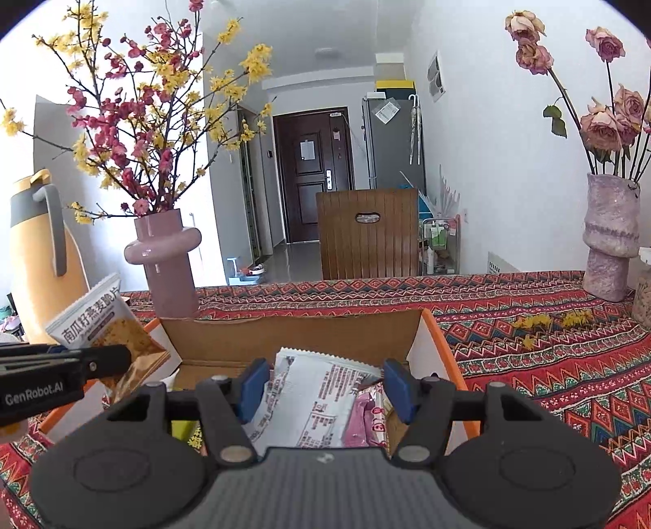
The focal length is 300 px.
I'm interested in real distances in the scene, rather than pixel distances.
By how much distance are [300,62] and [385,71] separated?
1.146 metres

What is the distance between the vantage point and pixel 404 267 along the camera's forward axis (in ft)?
3.648

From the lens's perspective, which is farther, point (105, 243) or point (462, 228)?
point (105, 243)

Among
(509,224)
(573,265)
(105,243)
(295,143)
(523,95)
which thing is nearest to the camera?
(573,265)

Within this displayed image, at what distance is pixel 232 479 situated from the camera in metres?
0.047

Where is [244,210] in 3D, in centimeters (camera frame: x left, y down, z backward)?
(94.3, -96.7, -332.7)

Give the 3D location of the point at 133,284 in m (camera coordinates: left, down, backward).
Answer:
(2.164, -0.103, -2.910)

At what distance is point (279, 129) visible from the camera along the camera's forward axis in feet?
13.729

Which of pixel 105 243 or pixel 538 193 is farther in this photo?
pixel 105 243

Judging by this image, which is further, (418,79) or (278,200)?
(278,200)

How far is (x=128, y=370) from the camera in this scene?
0.520 ft

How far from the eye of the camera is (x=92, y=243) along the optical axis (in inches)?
109.23

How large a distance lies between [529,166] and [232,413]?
3.972ft

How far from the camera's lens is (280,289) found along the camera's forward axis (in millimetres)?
618

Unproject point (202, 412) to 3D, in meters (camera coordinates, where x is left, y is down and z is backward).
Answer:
(0.033, 0.032, -0.071)

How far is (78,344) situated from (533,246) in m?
1.227

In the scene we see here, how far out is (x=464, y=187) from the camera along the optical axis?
1643 millimetres

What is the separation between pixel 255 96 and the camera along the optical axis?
11.309 ft

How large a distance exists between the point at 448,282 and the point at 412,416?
1.738 feet

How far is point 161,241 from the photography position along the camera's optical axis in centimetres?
44.5

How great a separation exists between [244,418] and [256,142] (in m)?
4.221

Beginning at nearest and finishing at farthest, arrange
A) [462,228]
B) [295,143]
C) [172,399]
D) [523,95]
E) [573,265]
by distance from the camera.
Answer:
[172,399]
[573,265]
[523,95]
[462,228]
[295,143]

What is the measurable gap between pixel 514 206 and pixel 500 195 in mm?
150
